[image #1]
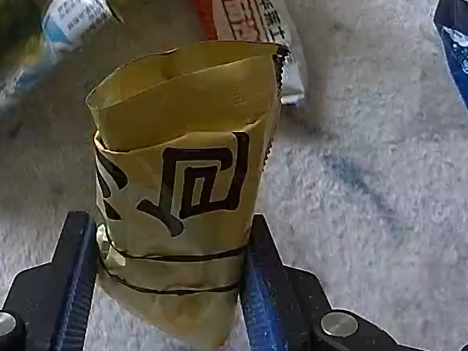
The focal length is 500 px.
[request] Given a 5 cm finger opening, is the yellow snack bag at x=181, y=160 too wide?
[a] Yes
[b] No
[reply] b
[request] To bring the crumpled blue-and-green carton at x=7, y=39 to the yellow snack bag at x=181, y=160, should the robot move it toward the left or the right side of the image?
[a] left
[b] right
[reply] b
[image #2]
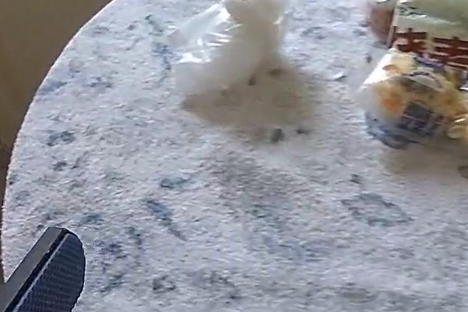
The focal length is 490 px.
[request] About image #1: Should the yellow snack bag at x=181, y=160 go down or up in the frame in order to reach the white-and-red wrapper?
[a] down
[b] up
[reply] b
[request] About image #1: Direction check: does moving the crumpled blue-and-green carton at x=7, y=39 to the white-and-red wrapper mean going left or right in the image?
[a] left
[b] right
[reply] b
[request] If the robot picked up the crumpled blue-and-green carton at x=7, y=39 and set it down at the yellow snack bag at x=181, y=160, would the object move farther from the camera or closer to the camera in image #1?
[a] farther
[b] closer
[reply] b
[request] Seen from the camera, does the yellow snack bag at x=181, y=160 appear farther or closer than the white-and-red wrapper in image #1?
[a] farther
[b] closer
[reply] b
